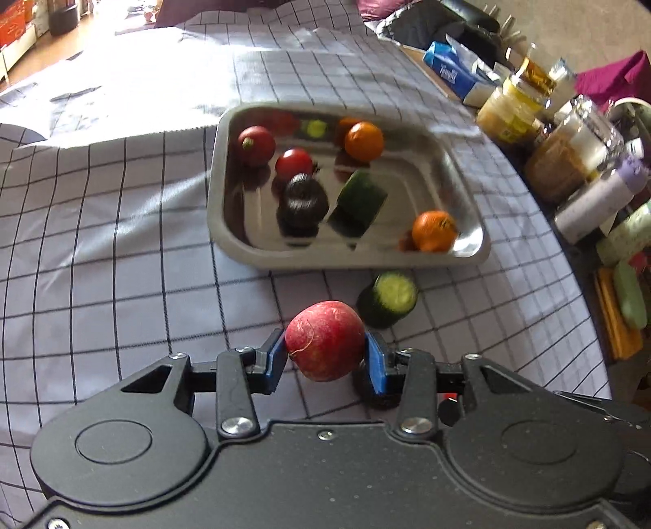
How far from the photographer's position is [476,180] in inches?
13.84

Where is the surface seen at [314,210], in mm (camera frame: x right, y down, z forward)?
(-12, -42, 230)

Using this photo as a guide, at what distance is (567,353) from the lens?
27.3 centimetres

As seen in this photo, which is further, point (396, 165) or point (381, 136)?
point (396, 165)

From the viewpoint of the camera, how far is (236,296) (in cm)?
20.6

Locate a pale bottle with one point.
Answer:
(598, 200)

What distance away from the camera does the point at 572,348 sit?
28.0cm

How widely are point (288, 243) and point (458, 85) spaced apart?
47.6 centimetres

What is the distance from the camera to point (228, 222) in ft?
0.671

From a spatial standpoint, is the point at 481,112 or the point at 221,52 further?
the point at 481,112

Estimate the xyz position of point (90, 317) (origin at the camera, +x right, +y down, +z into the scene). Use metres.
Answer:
(-0.170, 0.037, 0.165)

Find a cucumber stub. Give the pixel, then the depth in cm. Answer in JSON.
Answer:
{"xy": [389, 299], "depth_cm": 20.0}

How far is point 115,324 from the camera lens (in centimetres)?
17.0

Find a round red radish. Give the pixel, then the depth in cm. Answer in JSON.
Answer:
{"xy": [324, 340], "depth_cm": 12.7}

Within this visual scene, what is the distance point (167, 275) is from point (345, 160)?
201 mm

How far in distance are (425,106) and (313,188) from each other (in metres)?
0.298

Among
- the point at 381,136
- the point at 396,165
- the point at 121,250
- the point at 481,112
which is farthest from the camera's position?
the point at 481,112

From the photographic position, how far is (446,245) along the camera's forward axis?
0.252 m

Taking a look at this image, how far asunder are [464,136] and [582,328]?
33.0cm

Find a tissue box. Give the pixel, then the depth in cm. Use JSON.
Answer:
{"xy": [456, 73], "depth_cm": 45.4}

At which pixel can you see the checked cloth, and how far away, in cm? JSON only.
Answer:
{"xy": [102, 244], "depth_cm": 19.0}

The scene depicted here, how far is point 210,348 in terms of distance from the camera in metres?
0.185

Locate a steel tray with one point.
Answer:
(232, 228)
